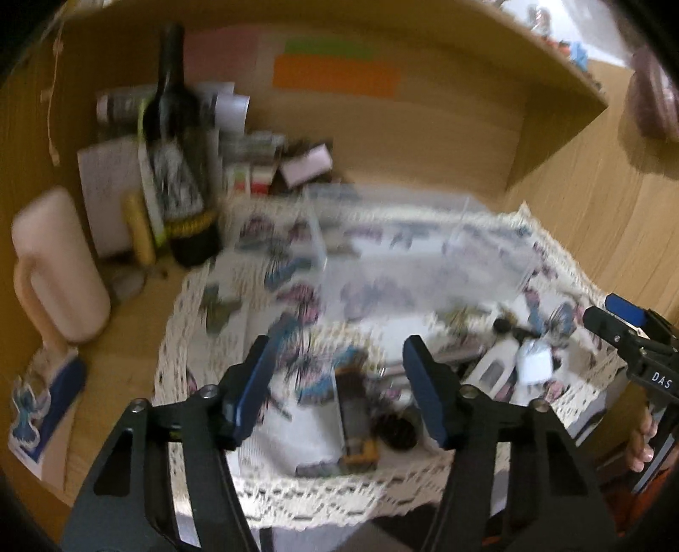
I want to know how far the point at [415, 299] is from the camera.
Looks like 9.4 inches.
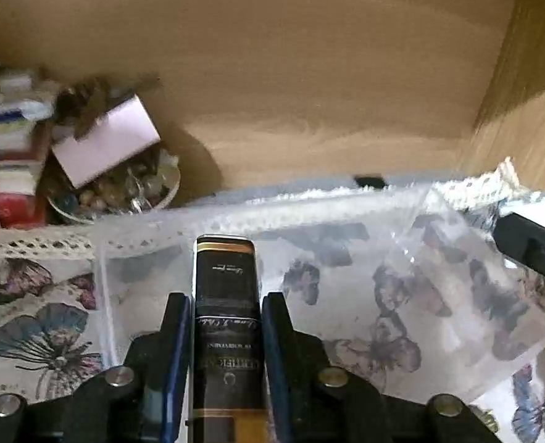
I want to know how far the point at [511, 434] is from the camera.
Looks like 8.3 inches.
